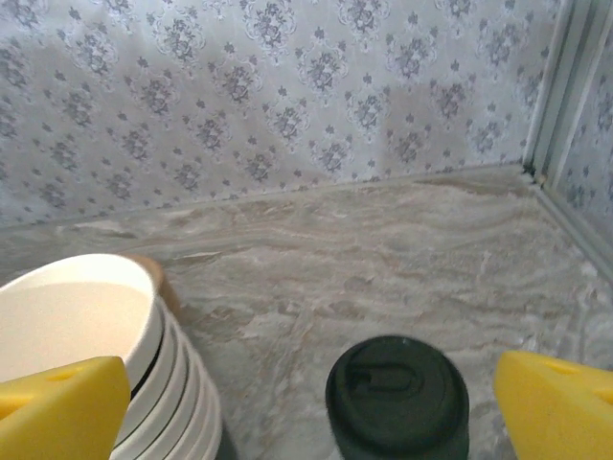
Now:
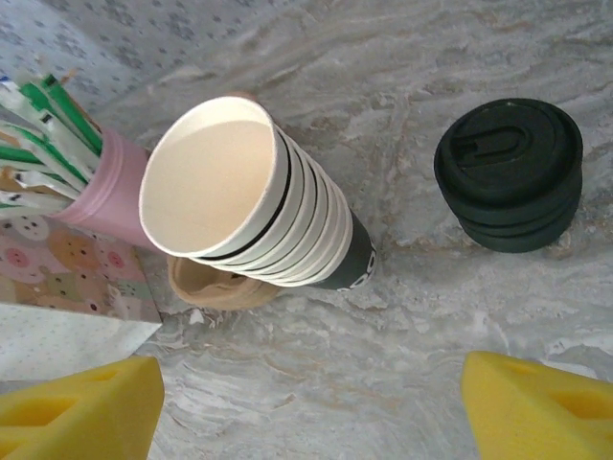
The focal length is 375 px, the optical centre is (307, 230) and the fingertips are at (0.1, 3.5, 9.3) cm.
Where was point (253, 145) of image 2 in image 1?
[124, 314]
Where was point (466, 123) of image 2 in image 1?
[364, 350]
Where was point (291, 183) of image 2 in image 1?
[155, 369]
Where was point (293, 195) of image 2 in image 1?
[153, 384]
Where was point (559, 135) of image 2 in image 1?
[448, 385]
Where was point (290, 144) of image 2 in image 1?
[170, 324]
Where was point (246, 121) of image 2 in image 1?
[127, 287]
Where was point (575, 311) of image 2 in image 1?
out of view
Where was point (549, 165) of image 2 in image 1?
[439, 416]
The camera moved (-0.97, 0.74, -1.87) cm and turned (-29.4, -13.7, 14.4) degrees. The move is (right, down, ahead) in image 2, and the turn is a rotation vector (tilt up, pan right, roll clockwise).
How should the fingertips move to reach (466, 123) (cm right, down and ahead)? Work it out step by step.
Same point in image 1: (364, 350)
Lens distortion: small
Corrected for the turn = (364, 350) rotated by (29.4, 13.7, -14.4) degrees = (465, 124)
Disparity in x = 465 - 466 = -1 px, too small to triangulate
Estimated depth ≈ 25.9 cm
Right of the camera ≈ 11.1 cm
Down from the camera ≈ -7.5 cm
Offset = (right, down, depth) - fingertips = (11.1, -7.5, 25.9) - (0.1, 3.5, 9.3) = (11.0, -11.0, 16.6) cm
Would the fingertips close on that exact spot? no
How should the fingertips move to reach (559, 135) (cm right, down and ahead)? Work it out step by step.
Same point in image 1: (448, 385)
Lens distortion: small
Corrected for the turn = (448, 385) rotated by (29.4, 13.7, -14.4) degrees = (566, 137)
Disparity in x = 566 - 559 = 7 px, too small to triangulate
Estimated depth ≈ 22.5 cm
Right of the camera ≈ 15.3 cm
Down from the camera ≈ -5.8 cm
Offset = (right, down, depth) - fingertips = (15.3, -5.8, 22.5) - (0.1, 3.5, 9.3) = (15.2, -9.3, 13.2) cm
Would the fingertips close on that exact spot? no
